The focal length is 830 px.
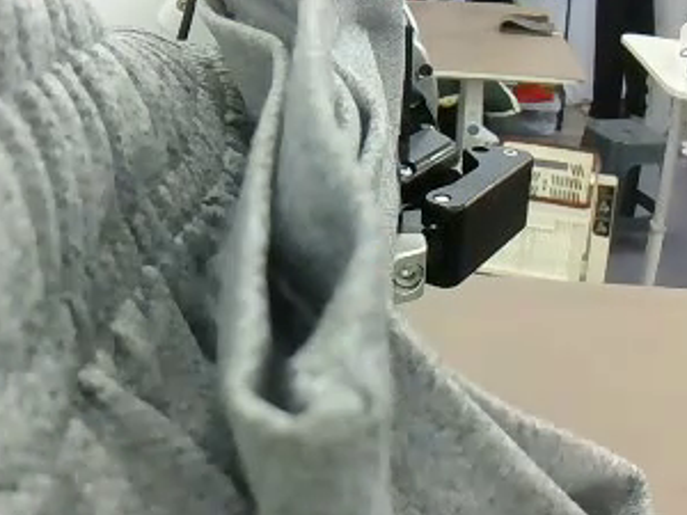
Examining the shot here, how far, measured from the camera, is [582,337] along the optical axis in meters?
0.743

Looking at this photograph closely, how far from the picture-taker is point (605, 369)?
0.694 meters

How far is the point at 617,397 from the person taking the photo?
66.0 cm

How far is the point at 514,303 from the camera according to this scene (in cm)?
79.8

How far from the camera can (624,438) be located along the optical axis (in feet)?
2.001

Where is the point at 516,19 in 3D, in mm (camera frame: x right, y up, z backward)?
(603, 822, -2753)

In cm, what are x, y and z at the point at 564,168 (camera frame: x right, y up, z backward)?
(52.7, 21.2, -192.0)

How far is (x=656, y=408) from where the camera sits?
64.5 centimetres

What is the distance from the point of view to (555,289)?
824 mm

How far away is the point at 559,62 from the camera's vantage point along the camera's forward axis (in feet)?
7.291

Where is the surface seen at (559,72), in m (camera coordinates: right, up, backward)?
(0.579, 0.492, -2.124)

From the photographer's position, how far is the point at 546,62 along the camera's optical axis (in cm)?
222.0
